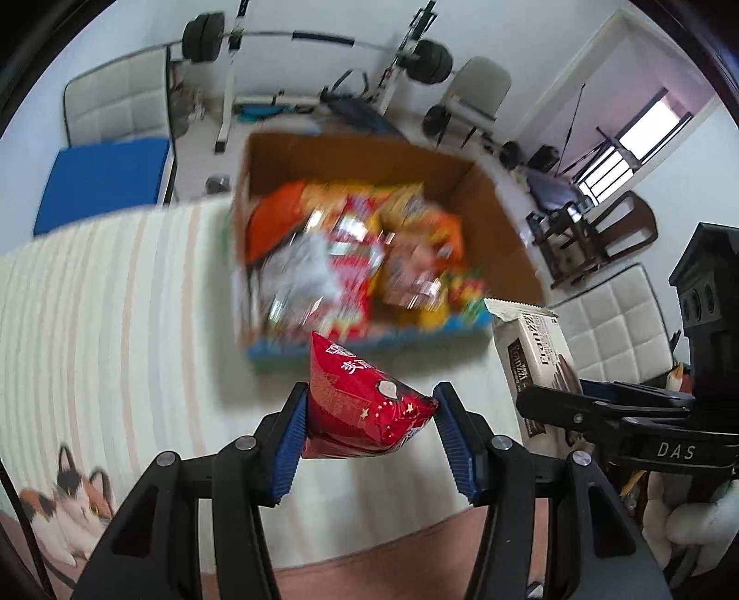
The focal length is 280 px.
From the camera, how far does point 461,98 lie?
1.573 metres

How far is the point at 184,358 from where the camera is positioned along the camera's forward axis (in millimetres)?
249

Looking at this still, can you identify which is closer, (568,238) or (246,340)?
(246,340)

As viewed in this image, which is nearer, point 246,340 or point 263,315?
point 246,340

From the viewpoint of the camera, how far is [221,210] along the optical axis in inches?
12.86

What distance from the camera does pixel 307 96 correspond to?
146.6 cm

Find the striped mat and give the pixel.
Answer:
[115,300]

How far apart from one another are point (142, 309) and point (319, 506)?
29.1 cm

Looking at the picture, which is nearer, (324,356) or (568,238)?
(324,356)

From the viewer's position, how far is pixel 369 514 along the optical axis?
0.815ft

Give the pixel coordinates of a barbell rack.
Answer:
(323, 38)

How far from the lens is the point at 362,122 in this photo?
4.485 ft

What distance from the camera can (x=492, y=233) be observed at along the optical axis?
1.198 feet

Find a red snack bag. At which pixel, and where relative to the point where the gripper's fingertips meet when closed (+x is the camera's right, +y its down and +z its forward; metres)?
(364, 406), offset (-0.002, -0.002, -0.035)

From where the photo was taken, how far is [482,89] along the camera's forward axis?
1469mm

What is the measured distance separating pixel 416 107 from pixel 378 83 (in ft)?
1.565

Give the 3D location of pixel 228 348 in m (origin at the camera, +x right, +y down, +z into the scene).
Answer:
(-0.150, 0.037, 0.270)

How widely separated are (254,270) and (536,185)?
272.6 cm

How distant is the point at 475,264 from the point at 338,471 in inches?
13.16

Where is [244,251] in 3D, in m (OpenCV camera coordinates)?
(-0.130, -0.063, 0.265)
